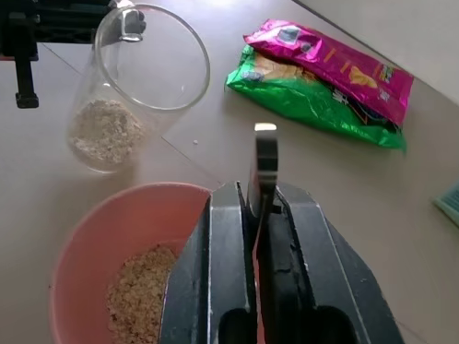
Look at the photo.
Operator: What does the green packet located at (x=288, y=89) measure lengthwise?
Robot: 211 mm.
Operator: the depth at the green packet located at (x=288, y=89)?
Robot: 391 mm.
